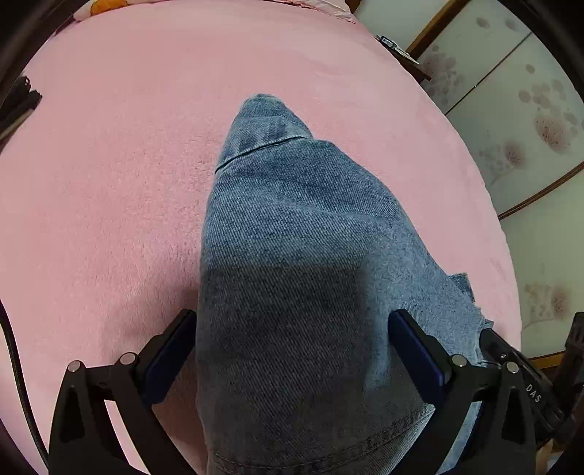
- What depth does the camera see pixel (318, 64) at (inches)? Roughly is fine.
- Approximately 11 inches
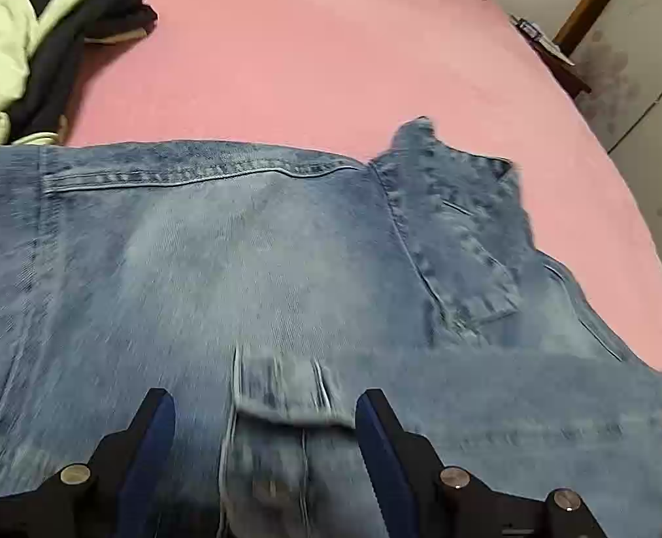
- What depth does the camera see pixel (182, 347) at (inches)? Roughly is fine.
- Approximately 7 inches
